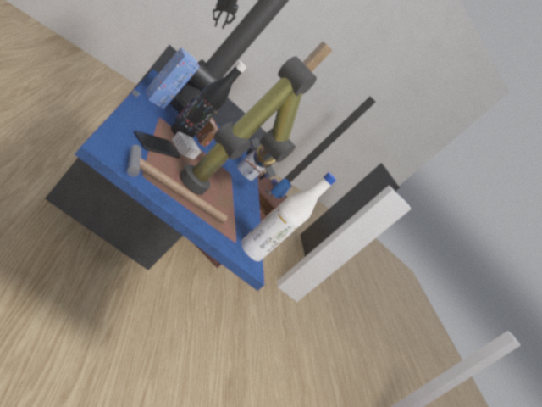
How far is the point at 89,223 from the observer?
2032mm

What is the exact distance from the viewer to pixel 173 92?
147.9 centimetres

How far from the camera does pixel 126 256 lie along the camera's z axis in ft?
6.947

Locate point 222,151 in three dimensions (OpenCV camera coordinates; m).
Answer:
(-0.128, -0.137, 1.185)

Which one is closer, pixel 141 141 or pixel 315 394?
pixel 141 141

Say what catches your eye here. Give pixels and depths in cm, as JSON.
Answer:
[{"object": "box", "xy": [185, 145], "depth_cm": 133.3}, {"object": "phone", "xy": [156, 144], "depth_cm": 123.9}, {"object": "bottle", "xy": [207, 103], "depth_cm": 137.3}]

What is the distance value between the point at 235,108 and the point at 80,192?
782 mm

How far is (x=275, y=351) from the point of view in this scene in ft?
8.281

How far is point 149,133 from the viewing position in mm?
1282

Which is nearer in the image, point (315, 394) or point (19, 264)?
point (19, 264)

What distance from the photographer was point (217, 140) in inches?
46.75

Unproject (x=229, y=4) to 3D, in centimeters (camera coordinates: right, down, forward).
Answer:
(-17.1, -82.6, 187.6)

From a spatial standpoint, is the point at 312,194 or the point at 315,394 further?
the point at 315,394

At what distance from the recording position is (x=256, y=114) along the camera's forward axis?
1.155 meters

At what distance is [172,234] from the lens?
6.830 ft

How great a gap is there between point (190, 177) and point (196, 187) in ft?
0.104

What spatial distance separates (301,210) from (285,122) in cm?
23.6

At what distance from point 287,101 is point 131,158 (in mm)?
416
